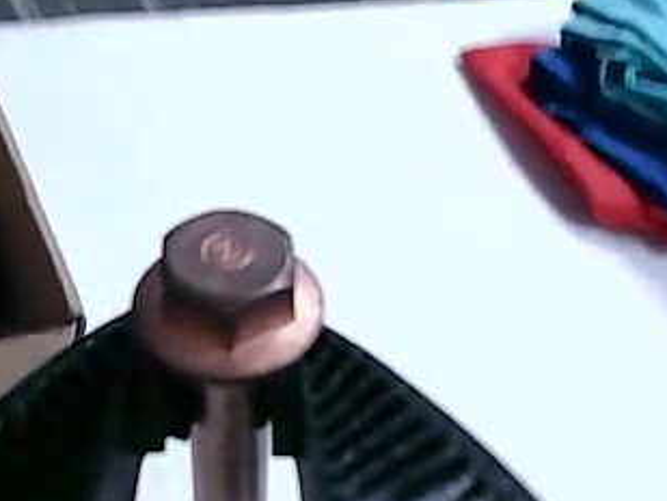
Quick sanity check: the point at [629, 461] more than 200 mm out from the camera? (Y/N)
Y

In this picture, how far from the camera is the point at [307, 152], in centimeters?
46.2 cm

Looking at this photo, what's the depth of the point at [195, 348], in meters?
0.116 m

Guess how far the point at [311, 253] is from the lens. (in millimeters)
417 mm

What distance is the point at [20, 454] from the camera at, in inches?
3.9 in

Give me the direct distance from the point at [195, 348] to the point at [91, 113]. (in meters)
0.339 m

